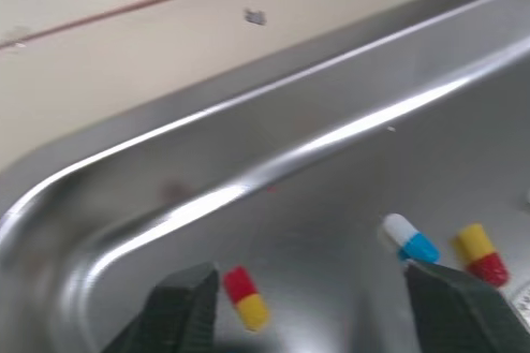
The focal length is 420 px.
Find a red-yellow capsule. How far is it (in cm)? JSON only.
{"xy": [250, 306], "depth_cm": 12.0}
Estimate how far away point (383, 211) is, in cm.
14.0
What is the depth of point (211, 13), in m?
0.169
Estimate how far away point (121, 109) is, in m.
0.144
